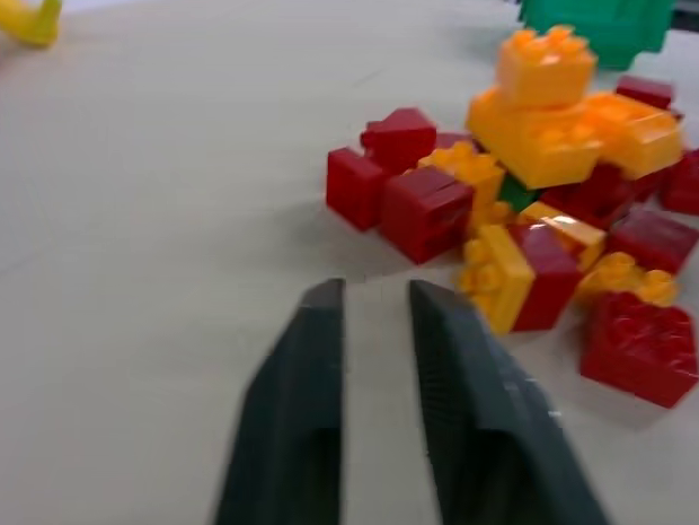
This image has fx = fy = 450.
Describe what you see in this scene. A dark two-fingered gripper reaches in from the bottom over a pale surface. To the right is a loose pile of mostly red and yellow-orange toy bricks, some of them stacked. A green object sits behind the pile, and part of something yellow shows in the far left corner.
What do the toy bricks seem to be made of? They seem to be made of shiny, hard plastic.
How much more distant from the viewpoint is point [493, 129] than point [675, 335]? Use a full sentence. The additional distance from the camera to point [493, 129], beyond point [675, 335], is 2.5 inches.
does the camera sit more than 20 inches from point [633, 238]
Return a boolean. false
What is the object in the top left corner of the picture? A yellow object, possibly a banana
